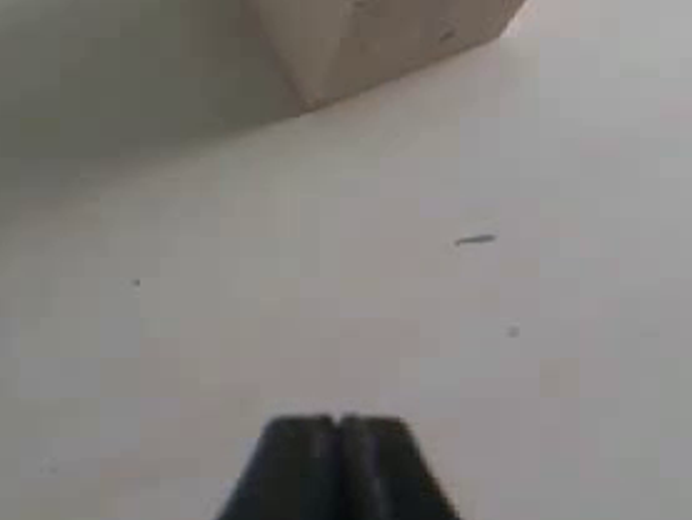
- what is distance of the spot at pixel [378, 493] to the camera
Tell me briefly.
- Measured from the camera, the spot at pixel [378, 493] is 10.0 centimetres away.
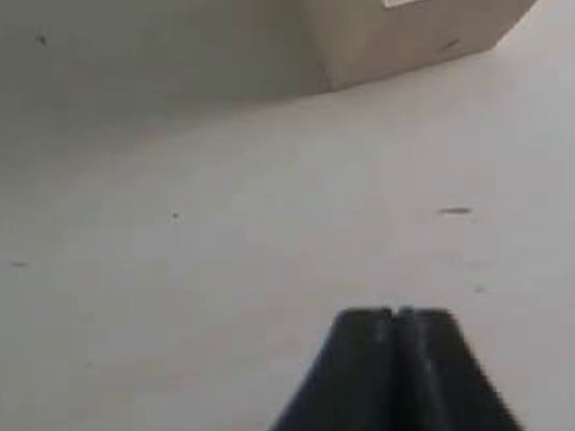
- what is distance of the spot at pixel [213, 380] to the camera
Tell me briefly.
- Measured from the camera, the spot at pixel [213, 380] is 37.1 centimetres away.
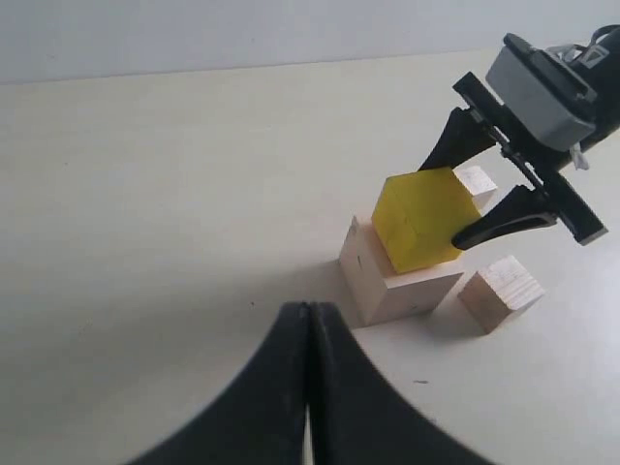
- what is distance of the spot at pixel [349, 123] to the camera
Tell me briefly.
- Measured from the camera, the spot at pixel [349, 123] is 64.5 centimetres away.
